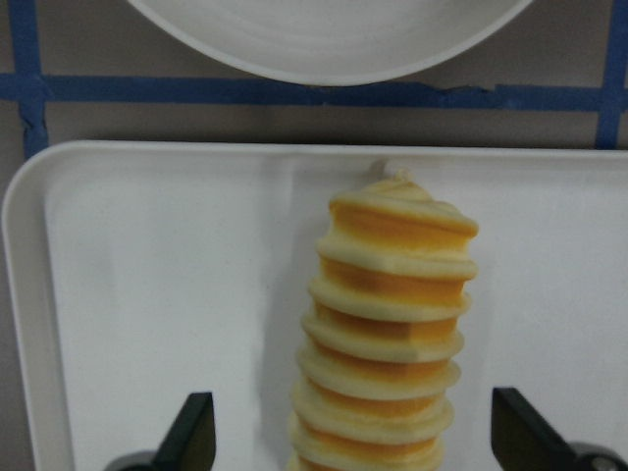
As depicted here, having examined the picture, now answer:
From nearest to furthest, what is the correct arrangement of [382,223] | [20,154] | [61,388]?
[382,223] < [20,154] < [61,388]

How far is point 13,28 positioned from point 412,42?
0.15m

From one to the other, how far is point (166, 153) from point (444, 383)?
14.0cm

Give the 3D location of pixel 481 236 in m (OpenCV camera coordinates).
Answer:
(0.074, 0.001, 0.205)

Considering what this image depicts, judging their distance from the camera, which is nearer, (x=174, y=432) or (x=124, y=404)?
(x=174, y=432)

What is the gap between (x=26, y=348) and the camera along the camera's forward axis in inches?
7.60

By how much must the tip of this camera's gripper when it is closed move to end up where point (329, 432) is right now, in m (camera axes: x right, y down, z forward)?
(-0.007, 0.016, 0.010)

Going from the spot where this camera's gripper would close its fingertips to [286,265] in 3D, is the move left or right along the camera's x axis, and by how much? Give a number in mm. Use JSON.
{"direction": "left", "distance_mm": 25}

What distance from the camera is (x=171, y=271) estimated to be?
7.86 inches

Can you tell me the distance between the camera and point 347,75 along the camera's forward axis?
6.24 inches

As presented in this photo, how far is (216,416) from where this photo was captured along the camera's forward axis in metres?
0.22

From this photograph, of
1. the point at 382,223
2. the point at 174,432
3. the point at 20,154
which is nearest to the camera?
the point at 174,432

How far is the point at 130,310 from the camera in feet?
0.67

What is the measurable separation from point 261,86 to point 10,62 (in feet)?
0.32

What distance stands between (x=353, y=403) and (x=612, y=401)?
15.1 centimetres

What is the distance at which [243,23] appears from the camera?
0.17 m

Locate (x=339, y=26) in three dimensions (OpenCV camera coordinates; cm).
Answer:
(0.9, -8.1, 17.6)

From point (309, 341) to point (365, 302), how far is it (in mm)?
35

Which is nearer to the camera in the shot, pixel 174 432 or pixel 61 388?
pixel 174 432

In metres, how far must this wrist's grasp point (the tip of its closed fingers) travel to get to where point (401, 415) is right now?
0.02

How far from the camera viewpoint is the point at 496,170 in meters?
0.20

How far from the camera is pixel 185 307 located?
204 millimetres

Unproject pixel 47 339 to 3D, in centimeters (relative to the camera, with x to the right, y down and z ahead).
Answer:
(-11.8, 4.6, 20.1)

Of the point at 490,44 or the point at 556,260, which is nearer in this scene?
the point at 490,44

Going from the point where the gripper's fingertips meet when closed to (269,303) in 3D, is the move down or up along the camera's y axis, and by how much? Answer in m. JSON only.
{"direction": "up", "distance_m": 0.027}

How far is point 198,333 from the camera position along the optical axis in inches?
8.15
